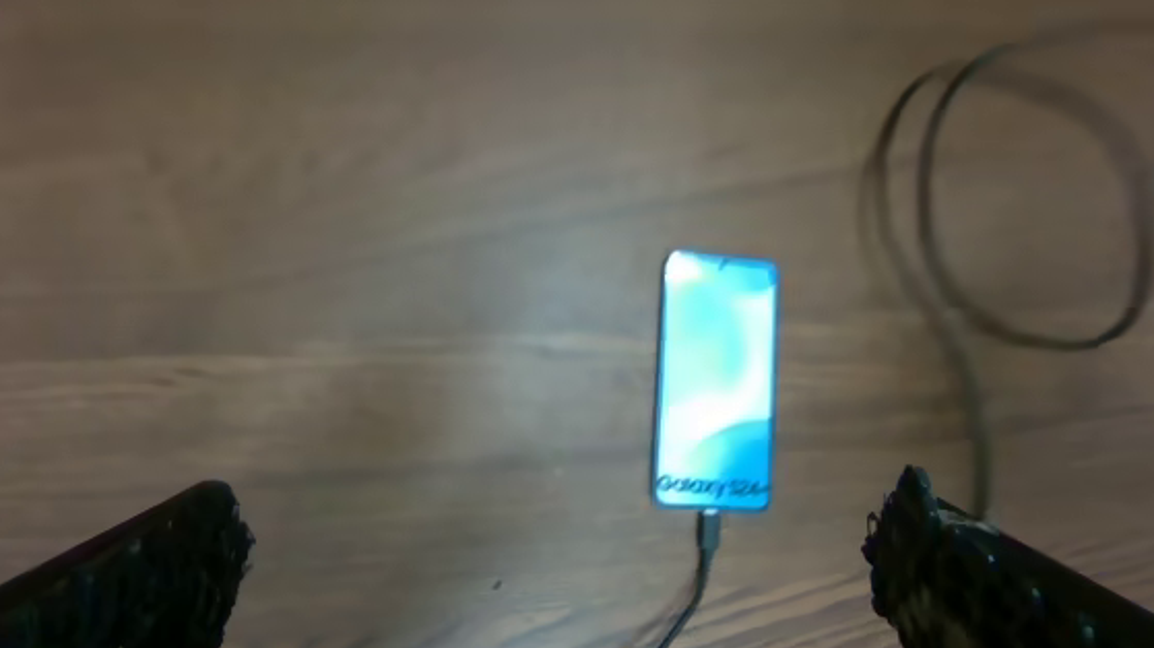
Judging by the image, how wide do you think the phone @ 715,430 is? Use centimeters. Digits only.
7.5

What distance separates the phone @ 715,430 from the camera? Use centimeters. Digits only.
42.1

what length is the phone @ 715,430
Use centimeters. Digits only.
16.0

